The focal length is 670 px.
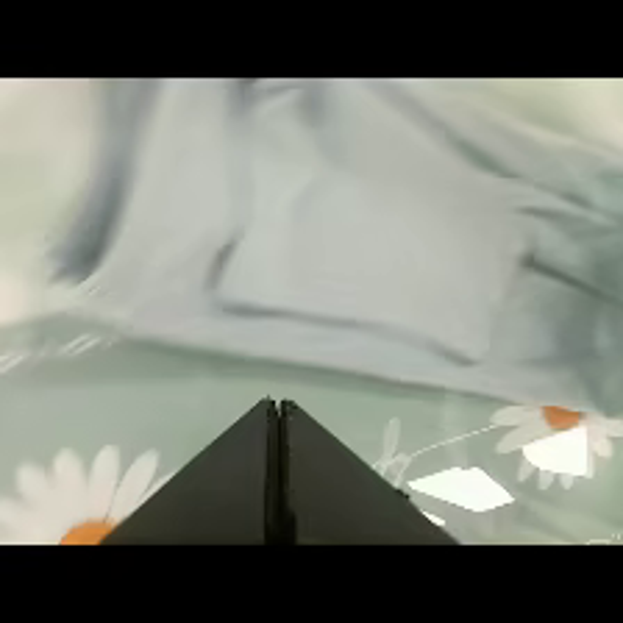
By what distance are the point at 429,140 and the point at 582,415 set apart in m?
0.22

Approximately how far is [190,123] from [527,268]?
227 mm

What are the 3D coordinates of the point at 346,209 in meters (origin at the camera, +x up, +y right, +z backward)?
(0.061, 0.030, -0.363)

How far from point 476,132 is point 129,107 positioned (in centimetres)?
19.8

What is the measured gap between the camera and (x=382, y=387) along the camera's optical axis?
39.3 centimetres

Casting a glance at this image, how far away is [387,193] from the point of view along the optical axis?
0.37 m

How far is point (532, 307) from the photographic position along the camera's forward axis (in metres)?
0.43

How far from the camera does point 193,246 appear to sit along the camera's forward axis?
0.34 m

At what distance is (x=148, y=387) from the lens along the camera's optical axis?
34.0 centimetres

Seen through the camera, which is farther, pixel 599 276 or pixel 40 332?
pixel 599 276

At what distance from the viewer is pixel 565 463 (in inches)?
18.04

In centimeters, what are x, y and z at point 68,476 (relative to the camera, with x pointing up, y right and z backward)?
(-7.7, -11.1, -33.3)

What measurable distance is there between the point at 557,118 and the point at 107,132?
0.881ft

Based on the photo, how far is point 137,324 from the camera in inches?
13.09

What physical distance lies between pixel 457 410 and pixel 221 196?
0.20 meters

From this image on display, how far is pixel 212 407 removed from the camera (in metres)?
0.35

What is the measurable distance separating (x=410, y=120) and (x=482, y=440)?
204 millimetres

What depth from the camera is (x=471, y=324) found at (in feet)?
1.34

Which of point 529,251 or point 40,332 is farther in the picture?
point 529,251

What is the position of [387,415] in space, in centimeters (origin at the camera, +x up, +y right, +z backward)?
(-5.6, 5.8, -39.8)
